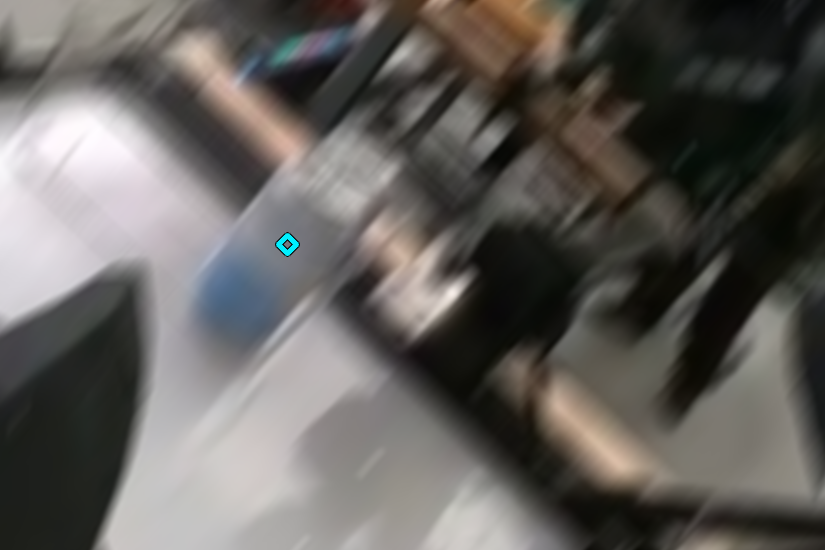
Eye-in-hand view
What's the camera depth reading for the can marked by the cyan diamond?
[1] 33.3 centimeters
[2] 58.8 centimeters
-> 2
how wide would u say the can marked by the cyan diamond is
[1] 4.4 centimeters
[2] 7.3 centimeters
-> 2
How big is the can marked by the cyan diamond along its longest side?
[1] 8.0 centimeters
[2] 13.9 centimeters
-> 2
